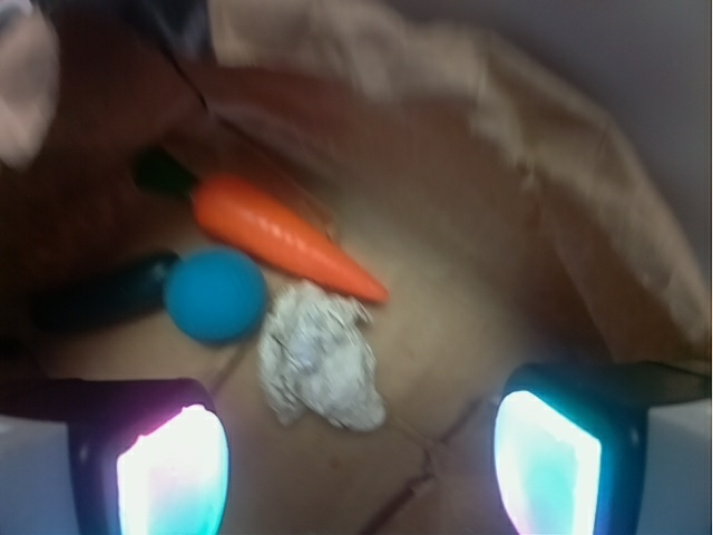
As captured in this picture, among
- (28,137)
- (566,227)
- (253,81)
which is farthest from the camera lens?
(253,81)

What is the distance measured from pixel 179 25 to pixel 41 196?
12.0cm

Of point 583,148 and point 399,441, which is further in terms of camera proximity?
point 399,441

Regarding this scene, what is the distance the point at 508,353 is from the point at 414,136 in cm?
10.9

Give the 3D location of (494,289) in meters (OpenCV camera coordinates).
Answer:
(0.074, 0.008, 0.174)

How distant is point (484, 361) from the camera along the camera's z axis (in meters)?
0.17

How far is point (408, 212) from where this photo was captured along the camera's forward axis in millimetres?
176

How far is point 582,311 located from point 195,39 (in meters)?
0.15

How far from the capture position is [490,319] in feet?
0.57

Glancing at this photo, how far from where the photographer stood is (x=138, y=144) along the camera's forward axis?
0.16m

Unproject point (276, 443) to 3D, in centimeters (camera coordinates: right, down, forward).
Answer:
(-2.9, 7.8, 16.8)

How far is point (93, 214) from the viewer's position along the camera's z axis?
0.17 m

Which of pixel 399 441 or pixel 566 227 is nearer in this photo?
pixel 566 227

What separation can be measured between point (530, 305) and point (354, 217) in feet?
0.30

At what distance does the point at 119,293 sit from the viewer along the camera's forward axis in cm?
15.9

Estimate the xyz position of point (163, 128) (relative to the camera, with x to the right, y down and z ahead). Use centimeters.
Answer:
(-8.0, -6.6, 16.3)

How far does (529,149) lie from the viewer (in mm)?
92

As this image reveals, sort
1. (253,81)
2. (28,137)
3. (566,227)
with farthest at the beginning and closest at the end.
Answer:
(253,81) > (566,227) > (28,137)

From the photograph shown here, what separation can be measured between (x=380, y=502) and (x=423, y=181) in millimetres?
147

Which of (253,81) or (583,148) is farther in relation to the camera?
(253,81)

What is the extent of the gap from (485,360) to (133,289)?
0.16m

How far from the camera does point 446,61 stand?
0.08 meters

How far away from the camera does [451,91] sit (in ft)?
0.27
